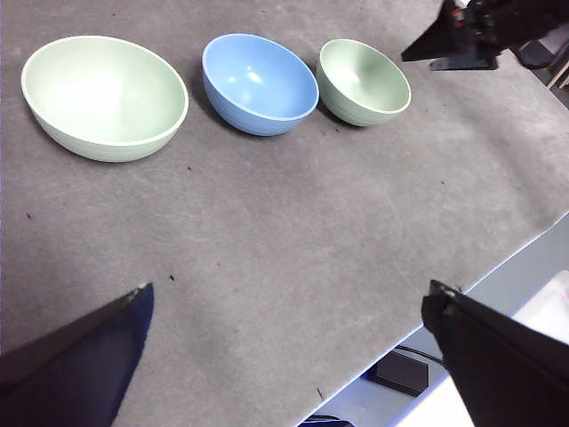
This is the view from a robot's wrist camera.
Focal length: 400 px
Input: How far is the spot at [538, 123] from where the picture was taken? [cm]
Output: It's roughly 77.0 centimetres from the lens.
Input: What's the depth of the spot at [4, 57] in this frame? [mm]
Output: Maybe 406 millimetres.
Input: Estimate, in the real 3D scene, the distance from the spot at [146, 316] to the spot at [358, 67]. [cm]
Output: Somewhere around 55.1 centimetres.
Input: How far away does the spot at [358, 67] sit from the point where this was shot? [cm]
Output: 59.4 centimetres or so.
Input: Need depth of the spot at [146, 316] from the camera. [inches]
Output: The depth is 4.9 inches.
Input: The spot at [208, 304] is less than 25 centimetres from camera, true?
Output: Nope
